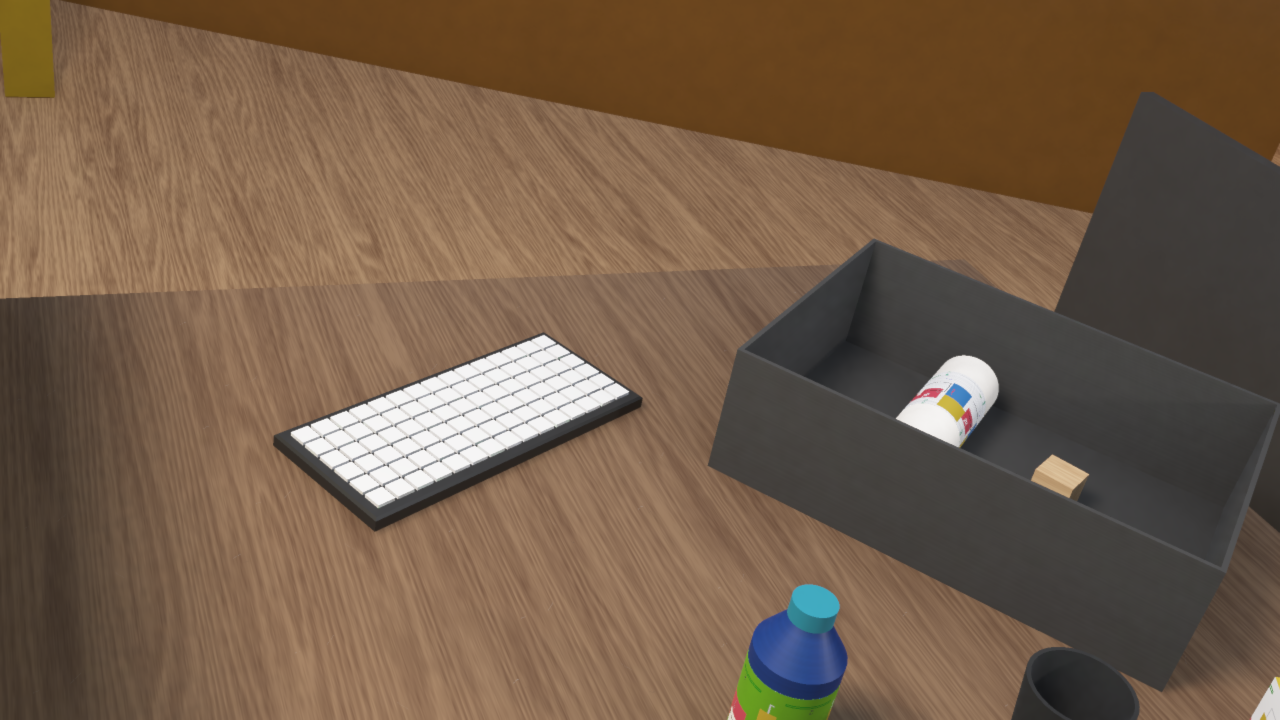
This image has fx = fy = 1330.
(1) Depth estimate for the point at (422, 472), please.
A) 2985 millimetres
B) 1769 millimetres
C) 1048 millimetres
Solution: C
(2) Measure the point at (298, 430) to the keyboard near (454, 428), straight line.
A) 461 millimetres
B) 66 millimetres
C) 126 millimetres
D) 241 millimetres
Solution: C
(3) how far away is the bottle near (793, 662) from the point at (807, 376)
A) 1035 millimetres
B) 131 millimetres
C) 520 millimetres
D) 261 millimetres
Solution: C
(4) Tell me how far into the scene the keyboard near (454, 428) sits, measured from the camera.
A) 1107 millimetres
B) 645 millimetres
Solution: A
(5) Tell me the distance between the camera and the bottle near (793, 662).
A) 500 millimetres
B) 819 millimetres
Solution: B
